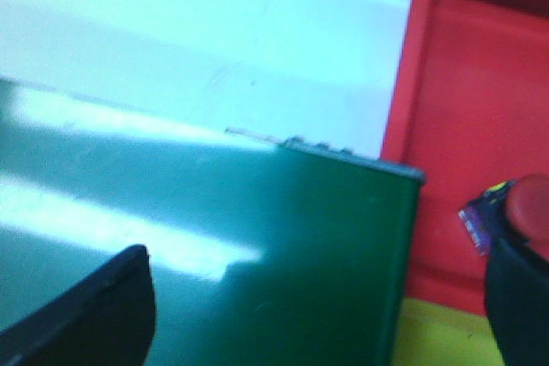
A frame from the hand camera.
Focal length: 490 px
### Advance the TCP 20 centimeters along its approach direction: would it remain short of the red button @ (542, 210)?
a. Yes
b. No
b

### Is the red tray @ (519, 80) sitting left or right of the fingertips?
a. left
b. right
b

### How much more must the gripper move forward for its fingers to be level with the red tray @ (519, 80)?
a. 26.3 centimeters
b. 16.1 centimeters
a

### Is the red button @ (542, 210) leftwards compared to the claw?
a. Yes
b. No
b

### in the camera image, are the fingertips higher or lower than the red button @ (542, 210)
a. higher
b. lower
b

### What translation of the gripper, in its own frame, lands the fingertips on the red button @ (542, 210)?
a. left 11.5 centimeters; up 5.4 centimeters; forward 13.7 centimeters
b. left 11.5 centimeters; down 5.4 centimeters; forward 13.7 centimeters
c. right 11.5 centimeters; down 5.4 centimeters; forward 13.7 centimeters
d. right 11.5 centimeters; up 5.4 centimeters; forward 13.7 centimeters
c

